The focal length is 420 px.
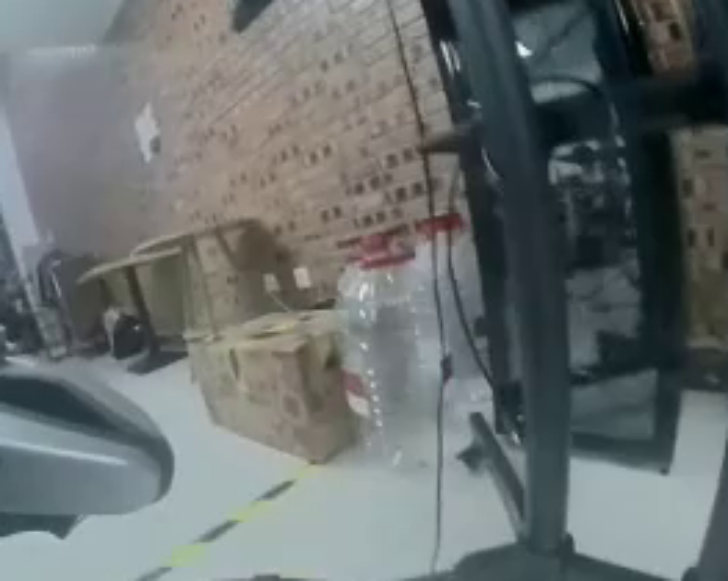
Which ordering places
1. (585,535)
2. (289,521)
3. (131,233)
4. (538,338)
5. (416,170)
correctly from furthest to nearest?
(131,233), (416,170), (289,521), (585,535), (538,338)

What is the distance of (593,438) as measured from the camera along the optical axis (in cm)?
76.3

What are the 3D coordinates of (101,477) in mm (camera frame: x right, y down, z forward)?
(-94, 65, 120)

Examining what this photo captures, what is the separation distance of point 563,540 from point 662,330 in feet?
1.38

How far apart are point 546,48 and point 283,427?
953mm

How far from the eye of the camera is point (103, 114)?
2.81 metres

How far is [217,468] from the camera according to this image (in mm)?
993

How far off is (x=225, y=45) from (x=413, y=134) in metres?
1.08

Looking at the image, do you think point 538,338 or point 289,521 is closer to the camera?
point 538,338

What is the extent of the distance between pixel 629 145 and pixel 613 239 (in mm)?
153

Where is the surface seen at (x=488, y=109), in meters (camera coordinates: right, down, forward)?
(0.110, -0.160, 0.368)

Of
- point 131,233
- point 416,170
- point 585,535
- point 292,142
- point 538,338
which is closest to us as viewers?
point 538,338

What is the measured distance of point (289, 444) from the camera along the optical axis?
98.2cm

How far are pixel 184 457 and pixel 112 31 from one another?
2963 mm

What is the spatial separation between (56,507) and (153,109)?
274.8 cm

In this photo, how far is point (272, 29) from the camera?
1.56 meters

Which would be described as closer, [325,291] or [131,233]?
[325,291]

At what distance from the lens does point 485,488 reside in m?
0.73

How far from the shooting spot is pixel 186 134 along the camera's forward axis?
7.025 feet

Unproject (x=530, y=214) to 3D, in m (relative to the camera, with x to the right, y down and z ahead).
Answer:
(0.144, -0.068, 0.368)

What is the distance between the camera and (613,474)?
2.334 feet

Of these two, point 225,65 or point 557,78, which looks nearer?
point 557,78

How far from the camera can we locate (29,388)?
5.91 inches
